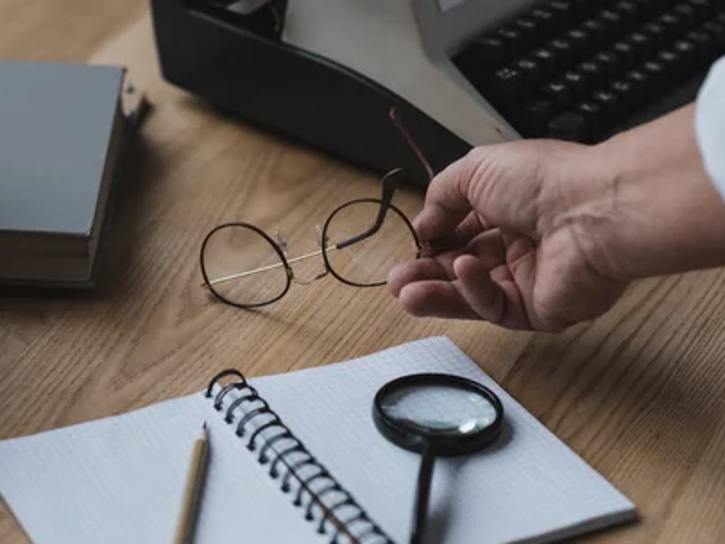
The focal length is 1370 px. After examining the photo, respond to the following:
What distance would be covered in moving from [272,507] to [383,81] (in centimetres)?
45

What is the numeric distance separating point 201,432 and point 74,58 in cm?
60

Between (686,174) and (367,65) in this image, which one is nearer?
(686,174)

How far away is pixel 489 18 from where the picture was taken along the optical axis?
1.24 meters

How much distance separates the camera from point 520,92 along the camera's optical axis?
1.19 m

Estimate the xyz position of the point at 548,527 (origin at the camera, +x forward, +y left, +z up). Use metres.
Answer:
(0.88, -0.12, -0.16)

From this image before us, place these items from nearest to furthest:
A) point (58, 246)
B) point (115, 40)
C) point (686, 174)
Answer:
point (686, 174) → point (58, 246) → point (115, 40)

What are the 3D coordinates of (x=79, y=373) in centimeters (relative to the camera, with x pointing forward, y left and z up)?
(102, 21, -8)

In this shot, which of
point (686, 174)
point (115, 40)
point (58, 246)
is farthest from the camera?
point (115, 40)

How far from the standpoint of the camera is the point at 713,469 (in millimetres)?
950

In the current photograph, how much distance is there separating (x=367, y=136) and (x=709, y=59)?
36cm

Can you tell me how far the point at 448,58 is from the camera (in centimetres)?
119

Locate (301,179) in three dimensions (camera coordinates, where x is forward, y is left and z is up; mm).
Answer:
(1263, 56, 85)

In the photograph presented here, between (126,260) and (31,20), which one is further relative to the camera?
(31,20)

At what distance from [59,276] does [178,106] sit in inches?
12.8

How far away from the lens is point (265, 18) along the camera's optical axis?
1266 millimetres

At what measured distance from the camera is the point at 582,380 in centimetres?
103

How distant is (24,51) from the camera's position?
142cm

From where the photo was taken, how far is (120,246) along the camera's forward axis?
117 centimetres

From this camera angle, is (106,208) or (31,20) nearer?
(106,208)

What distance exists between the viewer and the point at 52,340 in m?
1.06

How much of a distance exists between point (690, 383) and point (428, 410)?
210mm

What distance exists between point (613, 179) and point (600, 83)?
0.30 meters
